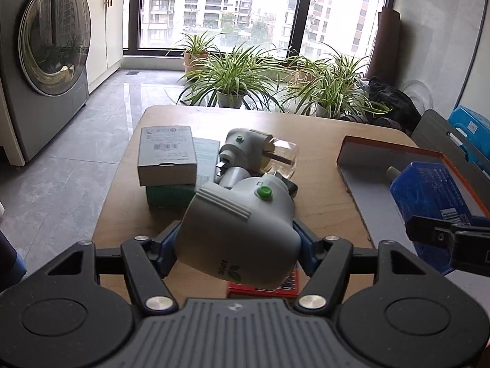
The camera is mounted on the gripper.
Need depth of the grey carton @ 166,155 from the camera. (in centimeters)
About 24.6 cm
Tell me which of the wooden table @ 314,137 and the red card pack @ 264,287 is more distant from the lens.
The wooden table
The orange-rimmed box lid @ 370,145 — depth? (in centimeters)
About 35.4 cm
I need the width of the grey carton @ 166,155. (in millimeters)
About 57 mm
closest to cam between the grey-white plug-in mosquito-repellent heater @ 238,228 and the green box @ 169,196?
The grey-white plug-in mosquito-repellent heater
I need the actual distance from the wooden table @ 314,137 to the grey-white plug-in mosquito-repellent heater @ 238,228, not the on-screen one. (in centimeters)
About 35.7 cm
